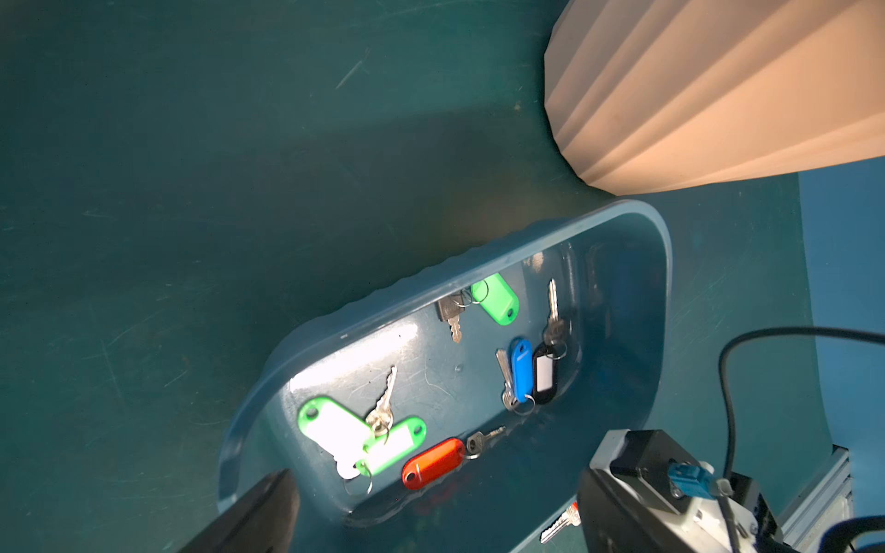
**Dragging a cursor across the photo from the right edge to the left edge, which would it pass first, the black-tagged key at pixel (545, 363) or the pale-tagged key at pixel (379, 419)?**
the black-tagged key

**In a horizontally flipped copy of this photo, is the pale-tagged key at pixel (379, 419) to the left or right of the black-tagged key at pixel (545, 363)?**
right

